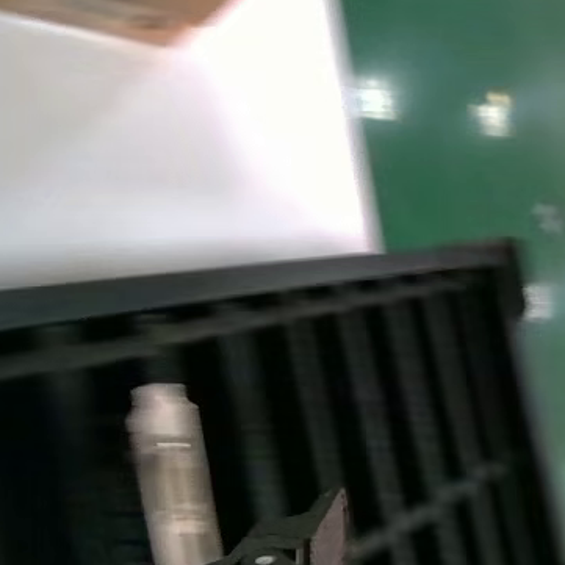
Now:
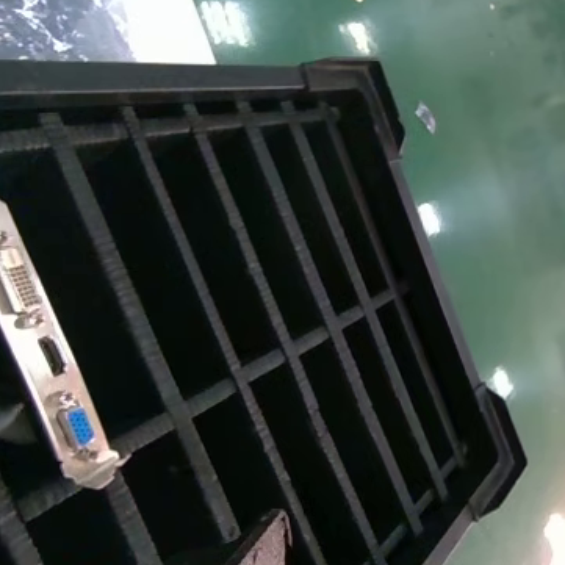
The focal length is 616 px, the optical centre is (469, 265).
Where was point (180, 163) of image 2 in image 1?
[323, 336]
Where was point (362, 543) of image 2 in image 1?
out of view
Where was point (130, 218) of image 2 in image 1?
[273, 391]
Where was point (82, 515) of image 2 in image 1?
out of view
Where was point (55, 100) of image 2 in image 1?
[232, 298]
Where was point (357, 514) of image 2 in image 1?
out of view
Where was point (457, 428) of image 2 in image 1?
out of view
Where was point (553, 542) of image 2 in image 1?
out of view
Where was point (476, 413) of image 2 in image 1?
out of view
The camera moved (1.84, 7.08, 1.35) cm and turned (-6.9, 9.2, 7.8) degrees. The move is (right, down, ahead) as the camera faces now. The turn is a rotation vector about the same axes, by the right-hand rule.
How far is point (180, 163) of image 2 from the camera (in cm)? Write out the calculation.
Same point in image 1: (323, 336)
Lens distortion: small
Corrected for the turn = (323, 336) rotated by (6.9, -9.2, -7.8) degrees = (222, 290)
Disparity in y = 290 − 163 = 127 px
Pixels from centre = 290 − 265 = 25 px
Depth = (focal length × move down − pixels from centre × move ahead) ÷ disparity = (616 × 7.08 − 25 × 1.35) ÷ 127 = (4361.28 − 33.75) ÷ 127 = 4327.53 ÷ 127 = 34.1 cm
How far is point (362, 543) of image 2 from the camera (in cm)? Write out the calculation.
Same point in image 1: out of view, so can't triangulate
Depth ≈ 36.4 cm
